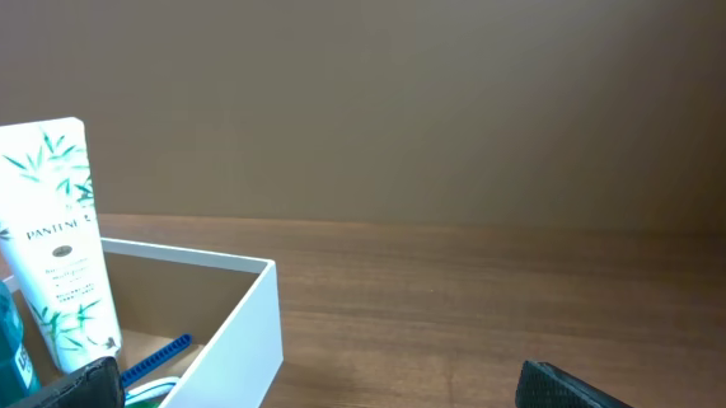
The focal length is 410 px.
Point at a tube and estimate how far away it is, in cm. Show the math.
Position in the image: (48, 242)
Endpoints: (9, 126), (48, 350)
Size in pixels = √((48 − 9)² + (350 − 126)²) = 227 px
Physical size ≈ 16.2 cm
Distance from the camera = focal length × physical size ÷ size in pixels = 410 × 16.2 ÷ 227 = 29.3 cm
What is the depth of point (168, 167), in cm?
61.9
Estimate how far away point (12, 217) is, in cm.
26.1
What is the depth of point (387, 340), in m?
0.389
